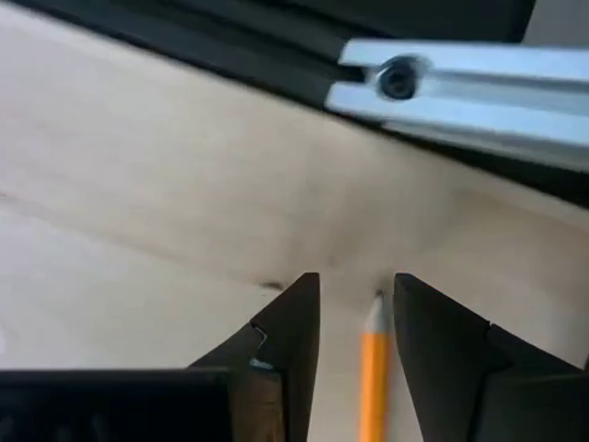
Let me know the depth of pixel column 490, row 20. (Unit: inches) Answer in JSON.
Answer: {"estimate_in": 4.4}
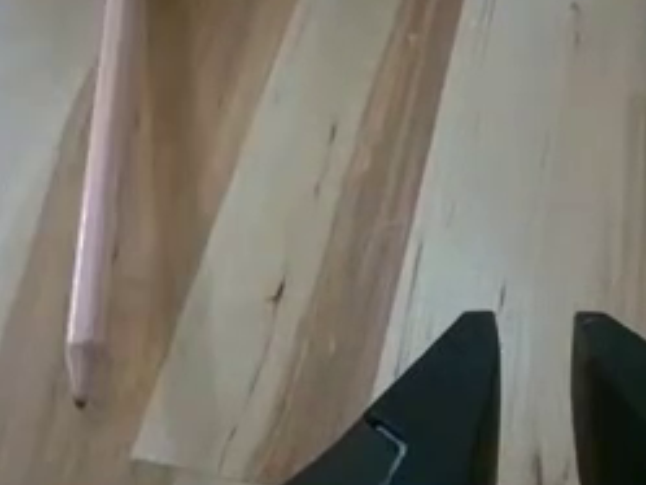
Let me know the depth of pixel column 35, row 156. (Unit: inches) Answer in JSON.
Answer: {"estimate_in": 8.2}
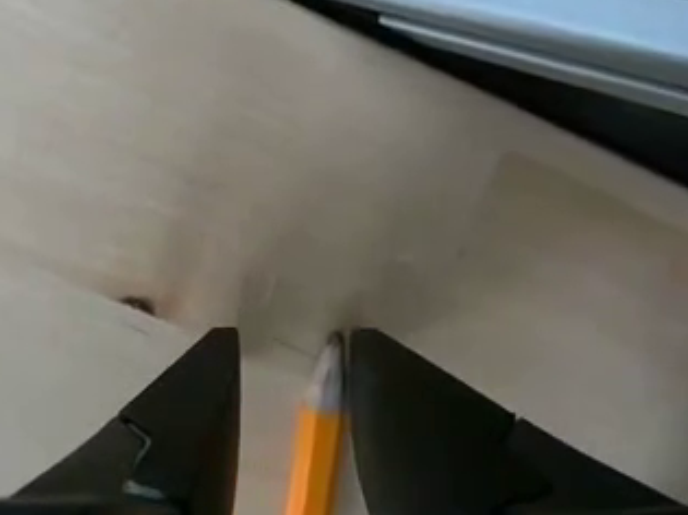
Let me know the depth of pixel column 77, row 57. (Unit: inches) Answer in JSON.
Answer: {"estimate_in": 3.9}
